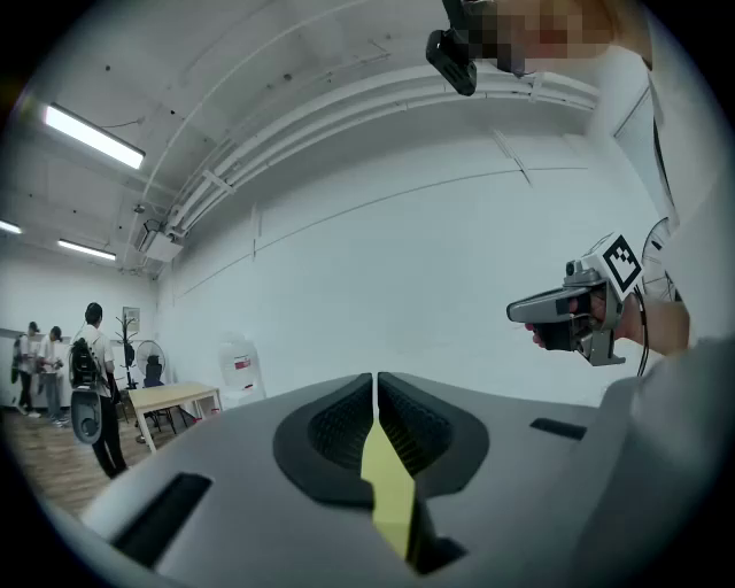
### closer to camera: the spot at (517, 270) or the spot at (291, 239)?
spot at (517, 270)

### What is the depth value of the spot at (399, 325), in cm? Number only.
105.6

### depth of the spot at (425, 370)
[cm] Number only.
96.6

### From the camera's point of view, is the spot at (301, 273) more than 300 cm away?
nope

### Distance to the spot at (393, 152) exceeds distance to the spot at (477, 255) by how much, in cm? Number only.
28.8

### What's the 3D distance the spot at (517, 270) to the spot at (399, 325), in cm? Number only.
82.9

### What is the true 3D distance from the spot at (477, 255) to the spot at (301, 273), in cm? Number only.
127.0

